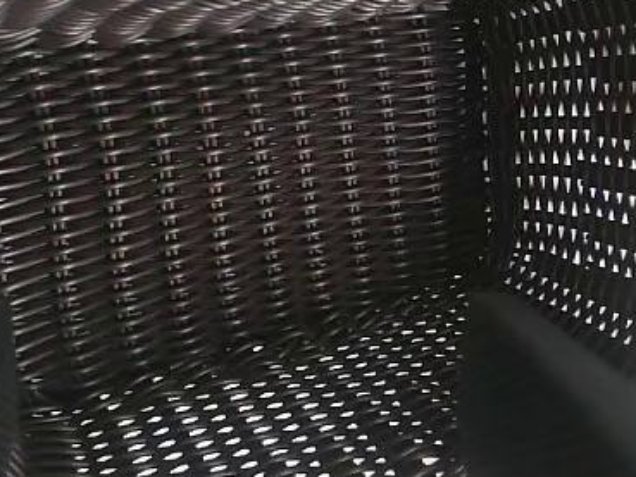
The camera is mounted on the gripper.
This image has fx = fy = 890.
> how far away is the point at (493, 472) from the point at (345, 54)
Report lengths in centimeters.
About 22.6cm
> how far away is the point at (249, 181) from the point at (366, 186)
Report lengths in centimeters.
About 5.1cm
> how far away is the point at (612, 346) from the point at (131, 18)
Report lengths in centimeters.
About 21.4cm
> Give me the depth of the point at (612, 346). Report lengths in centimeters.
About 34.4cm
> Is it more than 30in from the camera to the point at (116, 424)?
Nope
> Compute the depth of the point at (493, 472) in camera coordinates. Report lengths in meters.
About 0.118m
